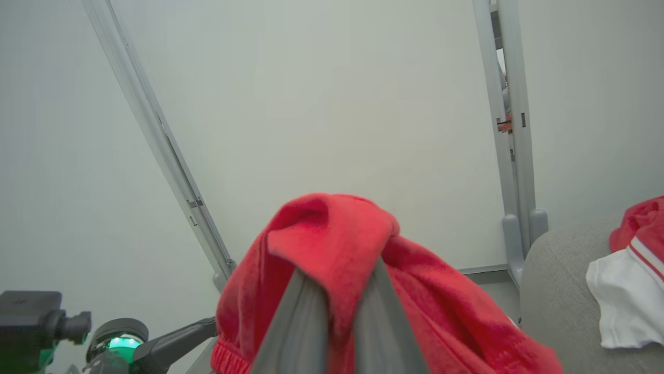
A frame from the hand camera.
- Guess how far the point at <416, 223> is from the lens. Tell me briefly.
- Somewhere near 29.8 in.
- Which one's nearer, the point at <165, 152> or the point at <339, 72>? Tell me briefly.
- I'd say the point at <339, 72>.
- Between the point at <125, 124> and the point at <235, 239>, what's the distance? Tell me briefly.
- Around 20.0 in.
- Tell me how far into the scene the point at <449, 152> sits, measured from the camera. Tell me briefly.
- 26.4 in from the camera.
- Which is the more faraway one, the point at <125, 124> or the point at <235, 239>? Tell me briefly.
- That would be the point at <235, 239>.
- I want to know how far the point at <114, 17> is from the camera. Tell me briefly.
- About 29.2 in from the camera.
